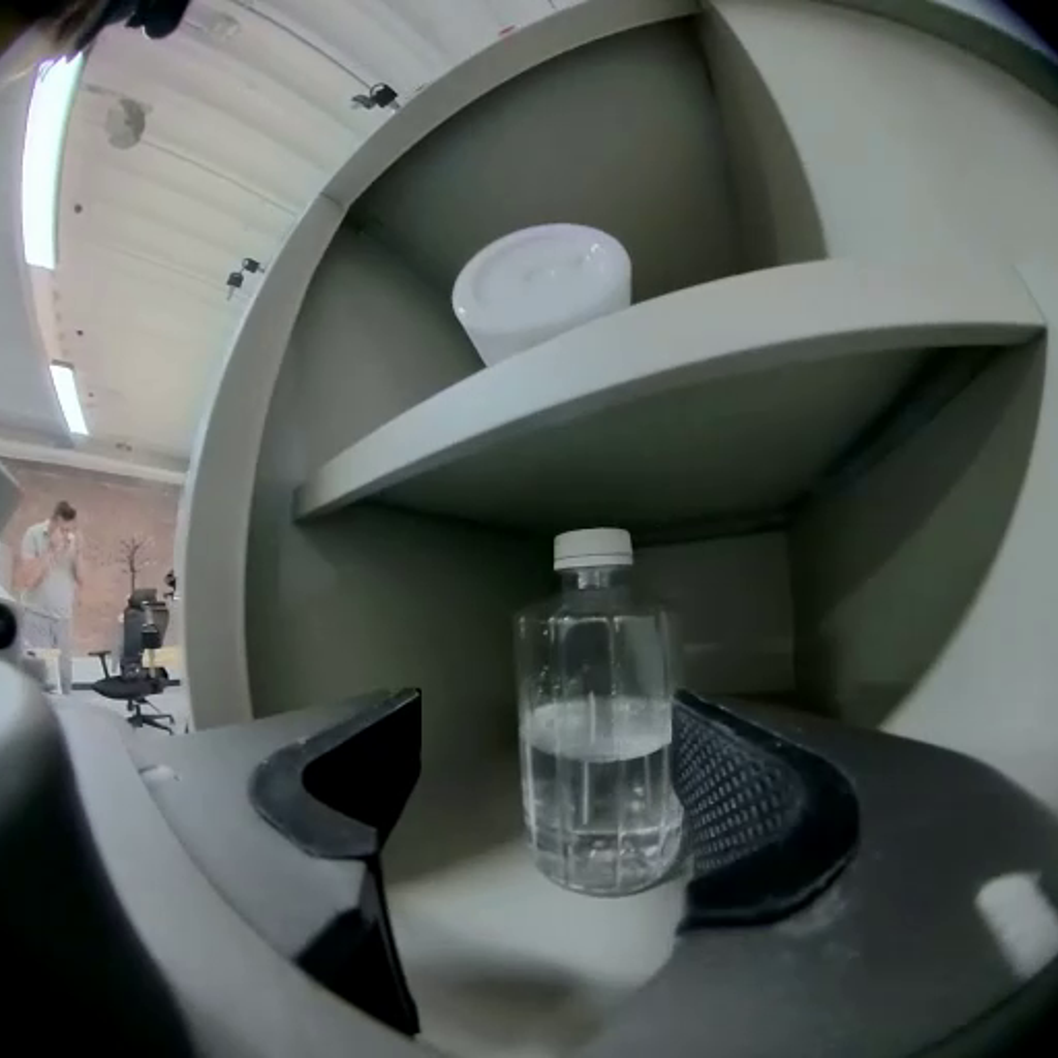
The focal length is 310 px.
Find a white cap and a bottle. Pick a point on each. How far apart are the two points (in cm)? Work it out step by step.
White cap: pixel (581, 548), depth: about 14.6 cm
Bottle: pixel (594, 651), depth: about 12.5 cm
Offset across the image: about 4.3 cm
Depth offset = 14.6 - 12.5 = 2.1 cm
Total distance = sqrt(offset across the image^2 + depth offset^2) = sqrt(4.3^2 + 2.1^2) = 4.8 cm
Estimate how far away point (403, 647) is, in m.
0.189
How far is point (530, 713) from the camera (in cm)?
13.8
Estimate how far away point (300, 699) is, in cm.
12.9
